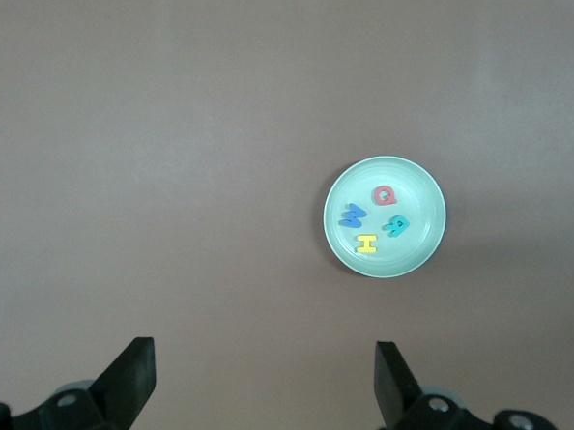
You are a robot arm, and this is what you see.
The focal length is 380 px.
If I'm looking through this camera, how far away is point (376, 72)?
0.61 m
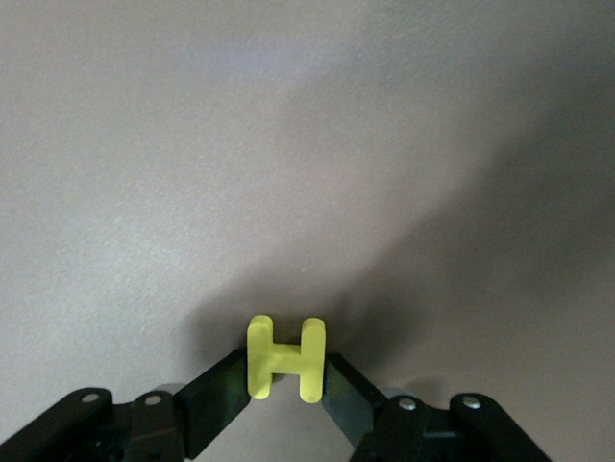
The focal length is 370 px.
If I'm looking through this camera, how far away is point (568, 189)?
0.13 m
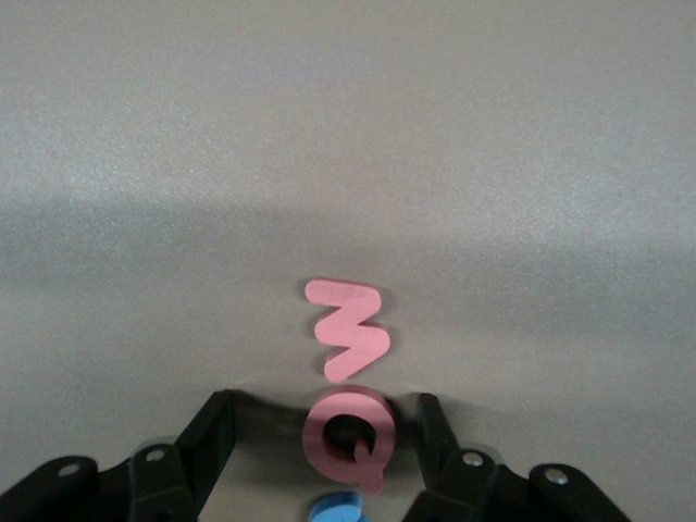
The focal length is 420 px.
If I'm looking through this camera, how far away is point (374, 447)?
0.14 m
